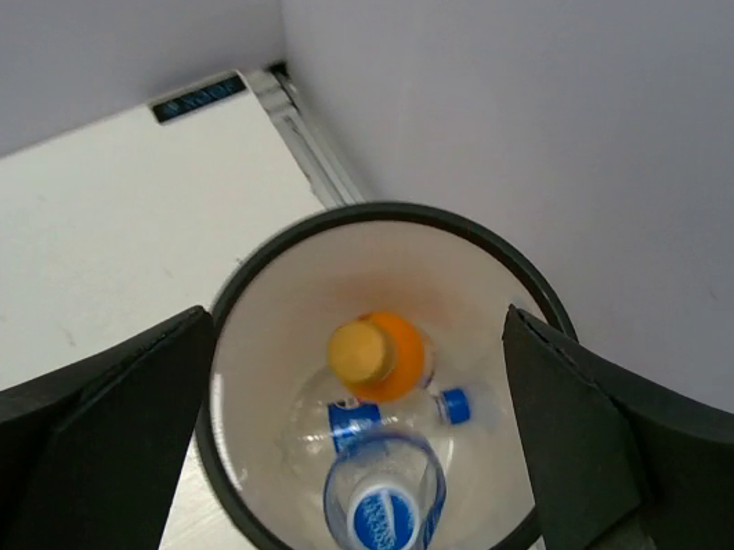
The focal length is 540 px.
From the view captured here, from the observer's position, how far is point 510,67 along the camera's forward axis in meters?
0.31

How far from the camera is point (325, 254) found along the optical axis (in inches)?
12.64

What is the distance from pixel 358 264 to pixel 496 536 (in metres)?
0.17

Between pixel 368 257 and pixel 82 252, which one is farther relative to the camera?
pixel 82 252

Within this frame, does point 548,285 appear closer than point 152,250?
Yes

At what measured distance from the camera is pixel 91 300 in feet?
1.74

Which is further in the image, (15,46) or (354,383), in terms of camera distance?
(15,46)

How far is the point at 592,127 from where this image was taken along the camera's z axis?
10.72 inches

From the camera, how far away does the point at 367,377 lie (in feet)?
1.22

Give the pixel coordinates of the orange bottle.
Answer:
[380,354]

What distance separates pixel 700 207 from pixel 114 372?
0.801ft

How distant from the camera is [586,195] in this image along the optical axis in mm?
299

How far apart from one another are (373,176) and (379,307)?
0.24m

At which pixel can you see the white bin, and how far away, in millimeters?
[380,212], 309 millimeters

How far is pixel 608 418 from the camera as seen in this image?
0.08 meters

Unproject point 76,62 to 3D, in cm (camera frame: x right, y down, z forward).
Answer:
(-29.0, -21.2, 53.7)

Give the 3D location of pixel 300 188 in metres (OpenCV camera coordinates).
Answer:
(-0.072, -0.094, 0.591)

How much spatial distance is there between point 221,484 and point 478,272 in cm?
18.0

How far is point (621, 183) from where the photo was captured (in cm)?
27.2
